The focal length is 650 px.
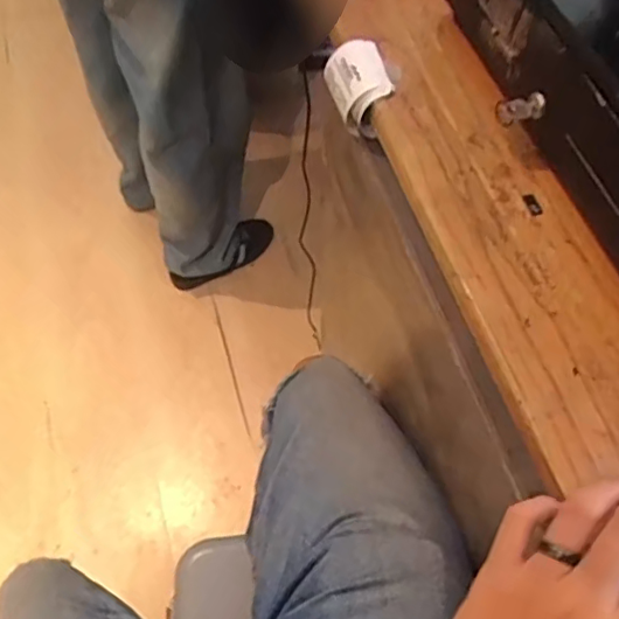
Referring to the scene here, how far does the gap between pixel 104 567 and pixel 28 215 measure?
0.900 m

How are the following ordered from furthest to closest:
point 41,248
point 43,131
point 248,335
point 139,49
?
point 43,131 → point 41,248 → point 248,335 → point 139,49

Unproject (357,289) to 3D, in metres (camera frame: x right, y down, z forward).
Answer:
(0.052, -0.022, 0.691)

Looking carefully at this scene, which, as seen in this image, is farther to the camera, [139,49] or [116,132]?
[116,132]

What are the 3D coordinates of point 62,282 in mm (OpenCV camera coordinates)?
(-570, -63, 1501)

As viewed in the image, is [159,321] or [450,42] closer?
[450,42]

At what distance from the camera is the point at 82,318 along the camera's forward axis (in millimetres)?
1444

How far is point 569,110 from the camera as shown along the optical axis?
42.5 centimetres

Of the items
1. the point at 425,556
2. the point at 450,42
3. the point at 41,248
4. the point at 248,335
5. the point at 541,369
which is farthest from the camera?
the point at 41,248

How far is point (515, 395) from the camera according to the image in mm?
384

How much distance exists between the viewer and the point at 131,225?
1.522 m

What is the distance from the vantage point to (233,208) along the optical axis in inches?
57.11

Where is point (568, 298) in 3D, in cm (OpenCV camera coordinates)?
(16.4, -0.7, 41.2)

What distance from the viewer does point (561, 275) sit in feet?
1.373

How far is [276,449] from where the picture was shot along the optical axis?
609mm

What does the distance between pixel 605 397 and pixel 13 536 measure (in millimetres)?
1165

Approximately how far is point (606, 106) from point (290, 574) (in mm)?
394

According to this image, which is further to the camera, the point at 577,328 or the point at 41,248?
the point at 41,248

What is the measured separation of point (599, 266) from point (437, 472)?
0.237 meters

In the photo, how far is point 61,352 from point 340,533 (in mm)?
1080

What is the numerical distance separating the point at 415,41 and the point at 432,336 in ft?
0.839

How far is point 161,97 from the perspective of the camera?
3.437ft

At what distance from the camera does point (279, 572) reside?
51.3 centimetres
